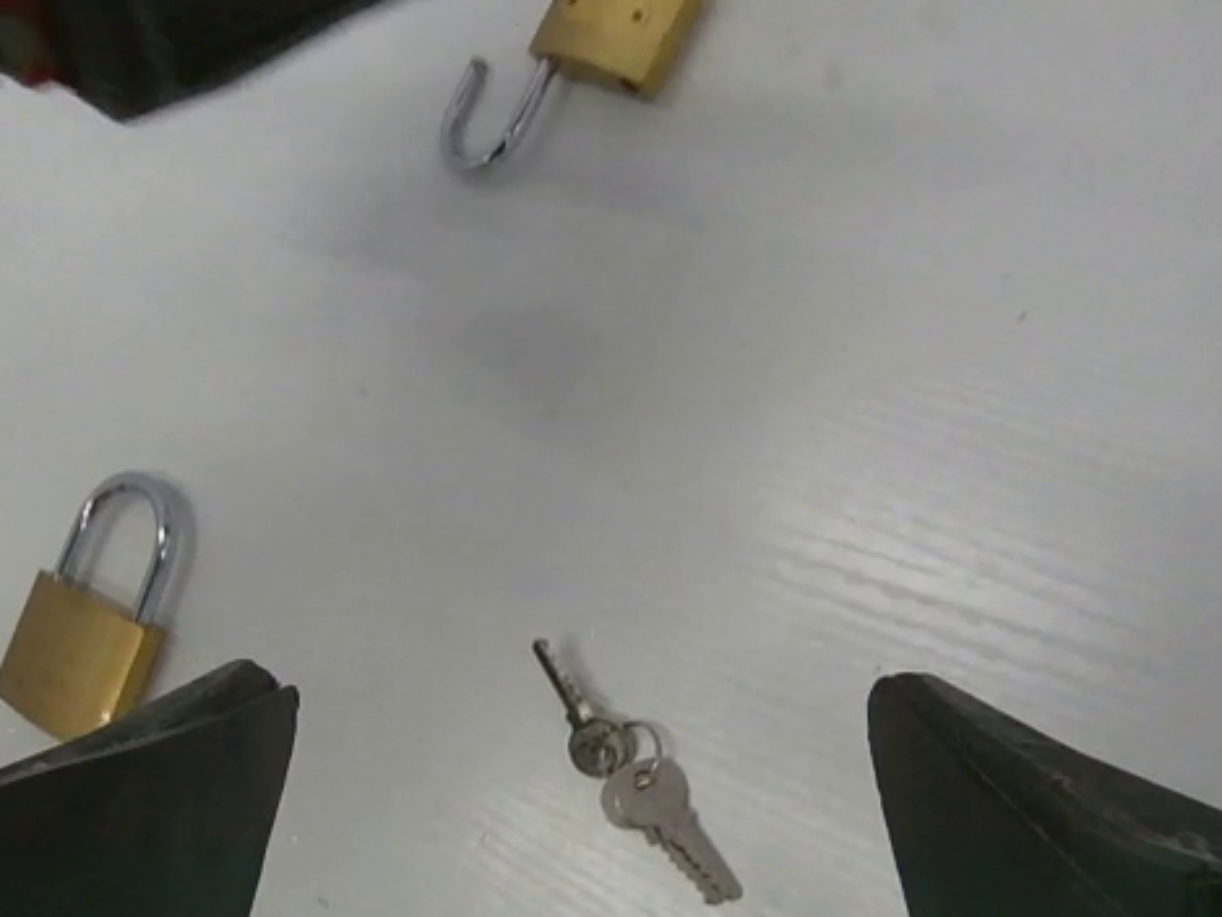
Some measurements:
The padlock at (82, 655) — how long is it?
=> 3.9 inches
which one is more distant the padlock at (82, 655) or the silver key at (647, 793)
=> the padlock
